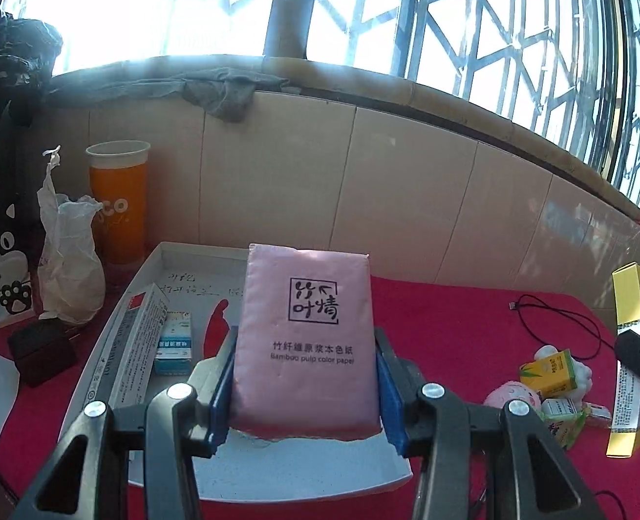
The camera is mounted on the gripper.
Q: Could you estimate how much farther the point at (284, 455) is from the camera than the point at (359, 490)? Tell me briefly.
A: The gap is 5.0 cm.
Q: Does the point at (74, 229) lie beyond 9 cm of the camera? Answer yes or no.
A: yes
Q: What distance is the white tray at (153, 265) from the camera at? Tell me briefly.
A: It's roughly 34.3 cm from the lens.
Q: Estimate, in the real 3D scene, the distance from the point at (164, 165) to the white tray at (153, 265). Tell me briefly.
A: About 14.4 cm.
